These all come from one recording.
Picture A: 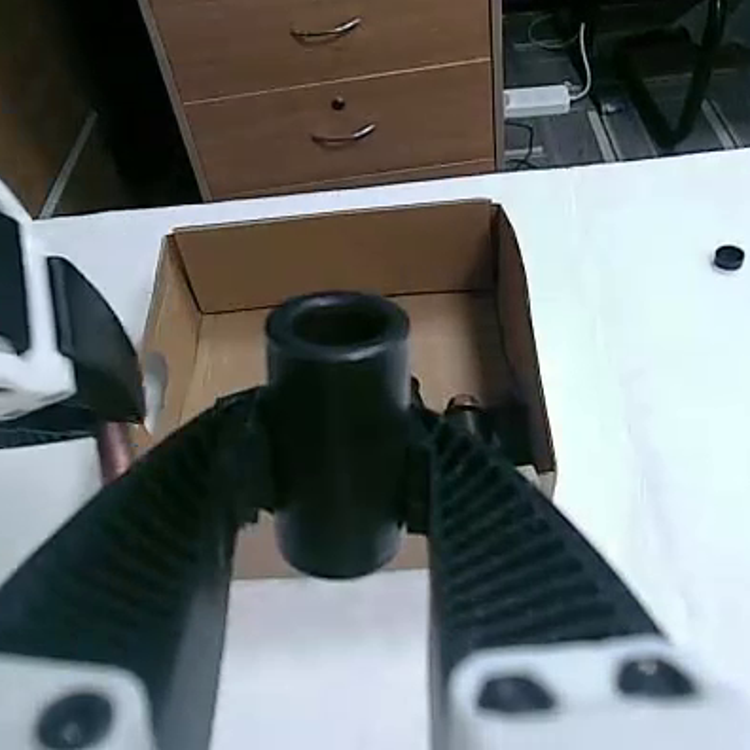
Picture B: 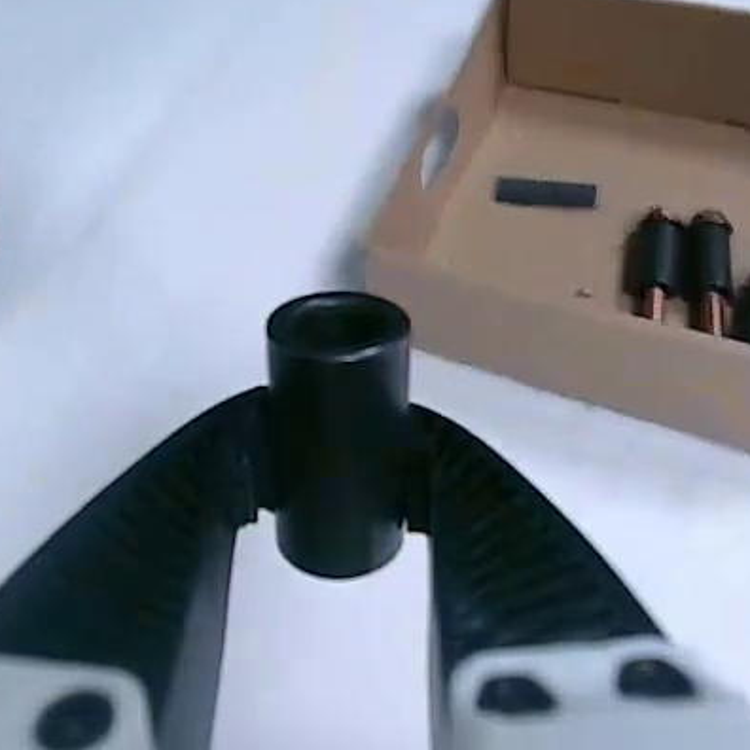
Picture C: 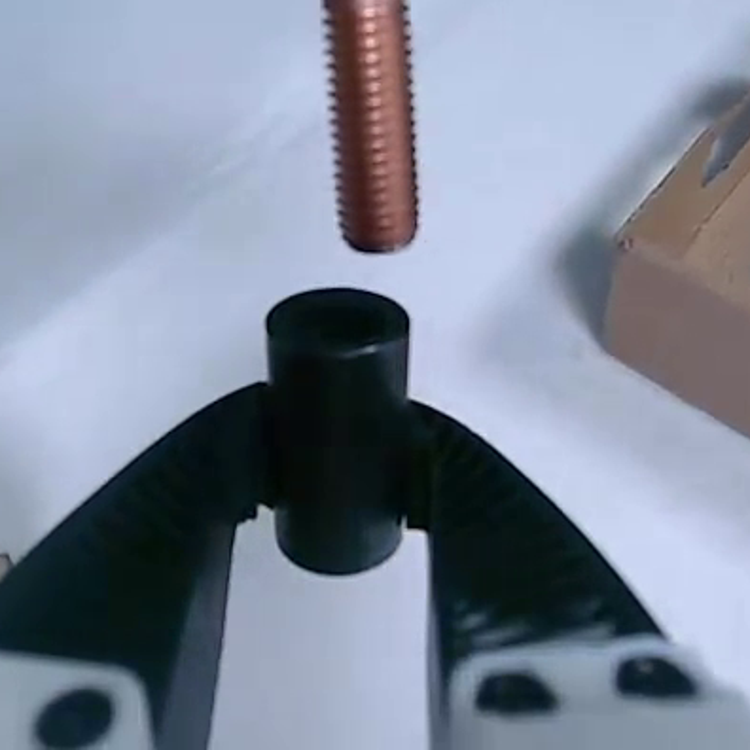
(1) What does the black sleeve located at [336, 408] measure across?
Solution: 0.023 meters
